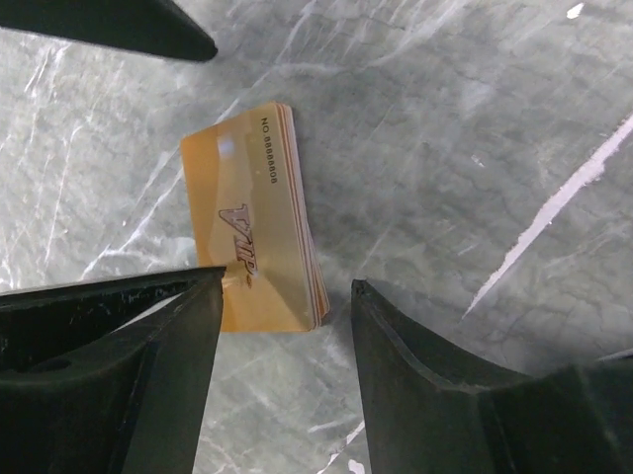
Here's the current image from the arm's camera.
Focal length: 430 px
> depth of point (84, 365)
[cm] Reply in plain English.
Around 7.3 centimeters.
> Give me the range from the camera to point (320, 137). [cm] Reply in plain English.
That's 15.8 centimeters.
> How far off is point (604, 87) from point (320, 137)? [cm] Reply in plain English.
roughly 8.6 centimeters
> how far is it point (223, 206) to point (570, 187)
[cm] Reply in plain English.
Just about 12.2 centimeters.
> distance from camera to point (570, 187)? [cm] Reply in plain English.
11.8 centimeters, roughly.
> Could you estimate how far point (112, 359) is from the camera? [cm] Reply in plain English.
The depth is 7.6 centimeters.
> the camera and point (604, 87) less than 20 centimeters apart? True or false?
true
